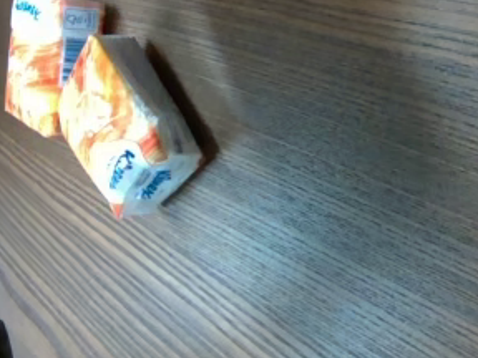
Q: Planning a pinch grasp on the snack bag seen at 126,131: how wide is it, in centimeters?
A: 5.2 centimeters.
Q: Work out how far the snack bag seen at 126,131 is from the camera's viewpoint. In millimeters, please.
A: 230 millimeters.
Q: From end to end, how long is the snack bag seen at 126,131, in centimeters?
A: 7.5 centimeters.
